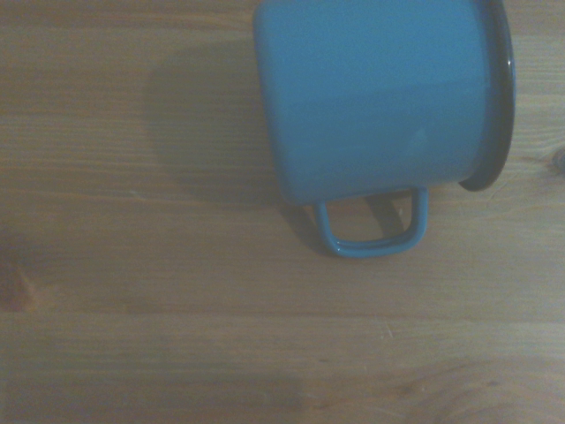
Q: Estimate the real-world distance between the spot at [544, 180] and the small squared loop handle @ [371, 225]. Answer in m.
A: about 0.08 m
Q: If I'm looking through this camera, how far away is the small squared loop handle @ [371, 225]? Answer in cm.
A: about 25 cm
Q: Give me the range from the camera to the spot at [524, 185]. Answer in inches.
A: about 10 in
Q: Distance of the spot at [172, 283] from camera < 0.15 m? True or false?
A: false
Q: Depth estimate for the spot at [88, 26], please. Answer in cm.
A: about 27 cm
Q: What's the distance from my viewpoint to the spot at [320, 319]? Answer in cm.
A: about 24 cm
